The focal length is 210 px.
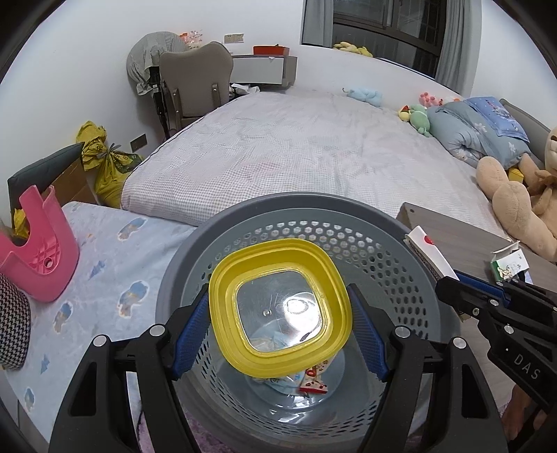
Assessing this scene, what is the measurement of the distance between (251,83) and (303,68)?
50.7 cm

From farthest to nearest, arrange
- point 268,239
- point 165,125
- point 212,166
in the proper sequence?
1. point 165,125
2. point 212,166
3. point 268,239

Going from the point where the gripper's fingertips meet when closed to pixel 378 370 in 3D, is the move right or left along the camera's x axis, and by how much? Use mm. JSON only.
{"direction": "right", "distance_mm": 37}

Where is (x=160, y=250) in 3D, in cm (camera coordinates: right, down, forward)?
(-25.4, 2.8, 40.6)

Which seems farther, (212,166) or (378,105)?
(378,105)

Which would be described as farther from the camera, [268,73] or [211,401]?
[268,73]

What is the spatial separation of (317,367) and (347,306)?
270 millimetres

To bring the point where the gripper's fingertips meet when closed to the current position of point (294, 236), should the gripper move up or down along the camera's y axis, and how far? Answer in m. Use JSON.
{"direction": "up", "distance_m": 0.036}

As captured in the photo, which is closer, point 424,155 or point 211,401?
point 211,401

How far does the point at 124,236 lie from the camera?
423 mm

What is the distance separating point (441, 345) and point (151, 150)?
186.8cm

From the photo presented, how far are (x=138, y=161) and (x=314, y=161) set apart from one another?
1.077 m

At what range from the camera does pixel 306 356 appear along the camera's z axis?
3.75 inches

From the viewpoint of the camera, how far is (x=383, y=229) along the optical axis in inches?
8.93

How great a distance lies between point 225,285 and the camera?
11.3 centimetres

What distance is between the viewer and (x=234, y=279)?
0.119 metres

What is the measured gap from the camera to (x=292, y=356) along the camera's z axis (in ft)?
0.311

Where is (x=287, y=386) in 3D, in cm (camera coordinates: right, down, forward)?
(1.3, 23.3, 27.7)

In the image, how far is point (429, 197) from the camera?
0.489 meters

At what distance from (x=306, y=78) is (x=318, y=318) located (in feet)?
5.765

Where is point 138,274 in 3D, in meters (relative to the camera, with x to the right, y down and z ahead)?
(-0.288, 0.074, 0.365)

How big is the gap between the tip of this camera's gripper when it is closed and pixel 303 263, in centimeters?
2.5

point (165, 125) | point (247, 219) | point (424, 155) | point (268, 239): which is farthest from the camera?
point (165, 125)

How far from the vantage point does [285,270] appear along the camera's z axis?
0.410ft

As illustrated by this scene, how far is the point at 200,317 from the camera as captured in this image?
9.2 cm

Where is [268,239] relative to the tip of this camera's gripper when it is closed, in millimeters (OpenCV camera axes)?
(-13, -33, 137)

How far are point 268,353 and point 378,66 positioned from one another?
1.823 meters
